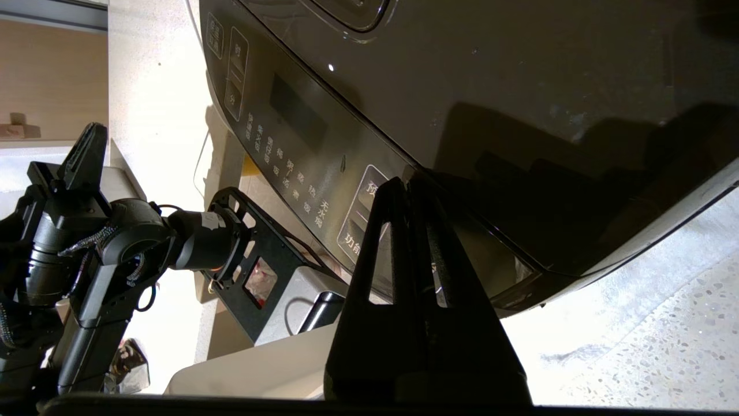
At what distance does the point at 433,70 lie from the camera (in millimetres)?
106

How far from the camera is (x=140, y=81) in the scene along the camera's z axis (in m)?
0.767

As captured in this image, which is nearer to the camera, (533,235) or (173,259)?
(533,235)

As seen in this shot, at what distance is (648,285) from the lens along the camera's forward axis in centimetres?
25.2

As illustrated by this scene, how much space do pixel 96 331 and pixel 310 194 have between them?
440mm

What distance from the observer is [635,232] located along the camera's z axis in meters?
0.085

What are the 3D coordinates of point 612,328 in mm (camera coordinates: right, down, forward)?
(175, 86, 269)

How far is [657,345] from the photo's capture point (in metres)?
0.255

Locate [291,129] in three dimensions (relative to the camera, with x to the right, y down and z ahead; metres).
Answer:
(-0.034, -0.035, 0.162)

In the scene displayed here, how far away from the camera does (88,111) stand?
207.9 centimetres

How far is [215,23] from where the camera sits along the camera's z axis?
0.605 feet

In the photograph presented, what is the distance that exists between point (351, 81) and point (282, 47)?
4.1 cm

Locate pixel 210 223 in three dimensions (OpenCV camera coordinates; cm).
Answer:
(-21.5, 1.9, 50.3)

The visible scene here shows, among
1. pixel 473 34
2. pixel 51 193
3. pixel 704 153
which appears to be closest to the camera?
pixel 704 153

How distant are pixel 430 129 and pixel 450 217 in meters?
0.028

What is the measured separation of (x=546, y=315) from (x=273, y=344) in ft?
0.725

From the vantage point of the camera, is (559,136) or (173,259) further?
(173,259)

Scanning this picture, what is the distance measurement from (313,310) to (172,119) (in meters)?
0.485

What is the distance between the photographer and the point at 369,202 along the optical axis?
140 mm

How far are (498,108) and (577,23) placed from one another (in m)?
0.025

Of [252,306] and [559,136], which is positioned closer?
[559,136]

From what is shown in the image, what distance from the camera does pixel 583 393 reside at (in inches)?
11.36

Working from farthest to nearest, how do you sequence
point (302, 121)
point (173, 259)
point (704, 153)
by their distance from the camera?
point (173, 259) → point (302, 121) → point (704, 153)
